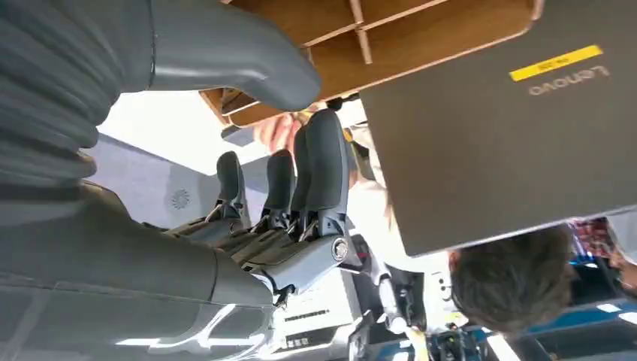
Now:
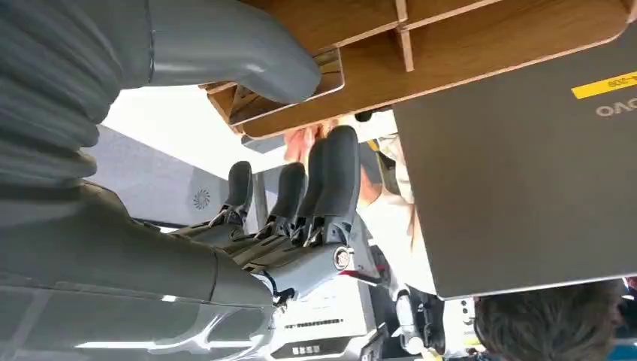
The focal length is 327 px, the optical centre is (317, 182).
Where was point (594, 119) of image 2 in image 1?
[528, 97]
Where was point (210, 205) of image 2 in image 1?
[191, 205]
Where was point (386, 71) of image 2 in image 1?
[349, 64]
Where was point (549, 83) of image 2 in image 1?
[492, 68]
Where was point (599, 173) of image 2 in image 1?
[532, 143]
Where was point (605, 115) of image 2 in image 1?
[536, 94]
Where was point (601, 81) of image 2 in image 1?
[533, 65]
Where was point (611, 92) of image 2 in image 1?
[541, 74]
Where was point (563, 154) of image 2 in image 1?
[504, 129]
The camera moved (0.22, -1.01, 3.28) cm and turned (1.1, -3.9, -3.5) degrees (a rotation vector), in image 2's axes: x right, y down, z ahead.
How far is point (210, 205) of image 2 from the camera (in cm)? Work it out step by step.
Same point in image 1: (191, 205)
Lens distortion: small
Without the rotation = (191, 205) rotated by (-1.1, 3.9, 3.5) degrees = (214, 204)
Shift in x = 214 − 210 = 4 px, too small to triangulate
Depth by eye ≈ 151.4 cm
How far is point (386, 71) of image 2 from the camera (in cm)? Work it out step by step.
Same point in image 1: (349, 64)
Lens distortion: small
Without the rotation = (349, 64) rotated by (-1.1, 3.9, 3.5) degrees = (378, 73)
Shift in x = 378 − 386 = -8 px, too small to triangulate
Depth by eye ≈ 16.7 cm
